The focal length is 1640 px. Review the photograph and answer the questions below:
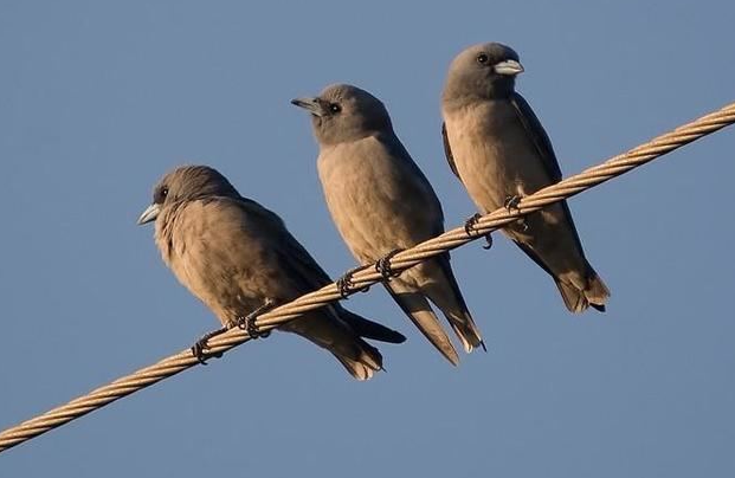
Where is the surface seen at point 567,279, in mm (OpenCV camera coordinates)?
(1503, 307, 12278)

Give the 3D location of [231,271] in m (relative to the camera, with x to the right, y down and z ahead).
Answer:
(-0.96, 0.23, 11.50)

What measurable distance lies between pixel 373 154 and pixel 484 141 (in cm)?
84

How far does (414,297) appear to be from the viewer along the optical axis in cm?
1223

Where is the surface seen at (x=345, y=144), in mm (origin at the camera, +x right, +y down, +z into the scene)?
(-168, -704, 12227)

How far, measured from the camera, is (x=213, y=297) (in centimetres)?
1157

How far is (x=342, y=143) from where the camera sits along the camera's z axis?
40.2ft

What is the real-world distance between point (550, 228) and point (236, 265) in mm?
2338

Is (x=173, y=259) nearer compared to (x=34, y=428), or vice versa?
(x=34, y=428)

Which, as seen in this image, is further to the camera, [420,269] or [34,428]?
[420,269]

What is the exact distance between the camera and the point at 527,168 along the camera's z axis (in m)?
11.8

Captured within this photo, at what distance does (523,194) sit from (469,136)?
1.88 ft

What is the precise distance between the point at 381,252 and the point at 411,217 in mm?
364

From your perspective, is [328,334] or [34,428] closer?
[34,428]

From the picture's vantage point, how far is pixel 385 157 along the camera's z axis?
12.0 metres

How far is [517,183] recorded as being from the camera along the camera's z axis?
11.7m

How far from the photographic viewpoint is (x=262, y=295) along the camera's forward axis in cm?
1156

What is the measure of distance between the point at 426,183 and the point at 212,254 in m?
1.69

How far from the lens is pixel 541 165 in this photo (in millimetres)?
11911

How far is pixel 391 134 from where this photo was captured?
40.9 ft

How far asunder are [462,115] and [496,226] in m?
2.90
